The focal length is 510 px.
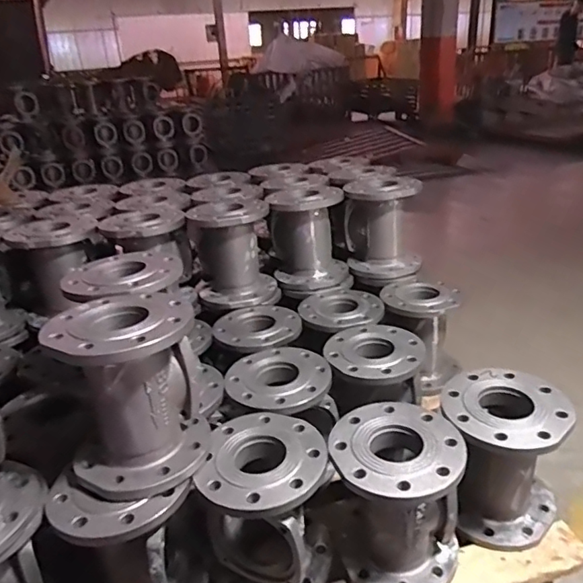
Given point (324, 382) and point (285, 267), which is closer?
point (324, 382)

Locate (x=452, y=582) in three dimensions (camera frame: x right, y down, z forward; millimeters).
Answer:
(245, 443, 760)

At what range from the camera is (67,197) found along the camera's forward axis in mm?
1396

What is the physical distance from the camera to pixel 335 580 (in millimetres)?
794

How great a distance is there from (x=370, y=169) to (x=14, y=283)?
0.987 m

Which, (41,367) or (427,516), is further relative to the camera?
(41,367)

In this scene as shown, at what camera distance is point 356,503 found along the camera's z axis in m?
0.932

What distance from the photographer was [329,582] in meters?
0.791

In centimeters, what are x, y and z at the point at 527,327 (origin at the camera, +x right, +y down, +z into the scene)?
(92.2, 13.9, 195.9)

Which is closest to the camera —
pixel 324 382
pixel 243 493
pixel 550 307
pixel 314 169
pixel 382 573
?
pixel 243 493

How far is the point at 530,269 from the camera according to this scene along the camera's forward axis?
253.6cm

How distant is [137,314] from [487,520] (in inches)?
26.33

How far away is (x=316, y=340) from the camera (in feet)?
3.916

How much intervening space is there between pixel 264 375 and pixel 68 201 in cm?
79.4

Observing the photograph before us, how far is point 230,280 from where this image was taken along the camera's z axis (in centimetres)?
126.6

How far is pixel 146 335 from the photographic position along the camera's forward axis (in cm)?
62.7

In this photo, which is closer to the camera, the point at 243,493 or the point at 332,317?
the point at 243,493

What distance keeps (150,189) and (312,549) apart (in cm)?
106.6

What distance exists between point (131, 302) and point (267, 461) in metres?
0.319

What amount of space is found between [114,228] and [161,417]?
22.09 inches

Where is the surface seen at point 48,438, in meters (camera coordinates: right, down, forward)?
(-0.390, 0.237, 0.817)

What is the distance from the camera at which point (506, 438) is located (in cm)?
73.8

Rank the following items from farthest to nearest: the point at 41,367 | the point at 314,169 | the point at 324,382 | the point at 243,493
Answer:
the point at 314,169
the point at 41,367
the point at 324,382
the point at 243,493
